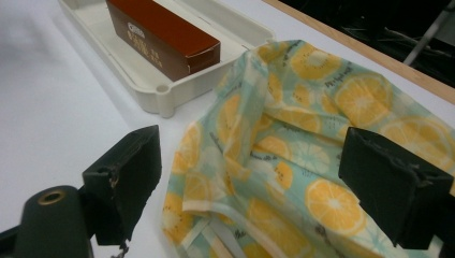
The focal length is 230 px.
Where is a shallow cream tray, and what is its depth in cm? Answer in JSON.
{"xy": [160, 94], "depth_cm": 22.9}
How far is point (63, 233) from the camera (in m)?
0.049
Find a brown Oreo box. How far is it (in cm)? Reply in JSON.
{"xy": [180, 49], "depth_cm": 24.5}
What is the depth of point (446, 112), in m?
0.305
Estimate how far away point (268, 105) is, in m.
0.235
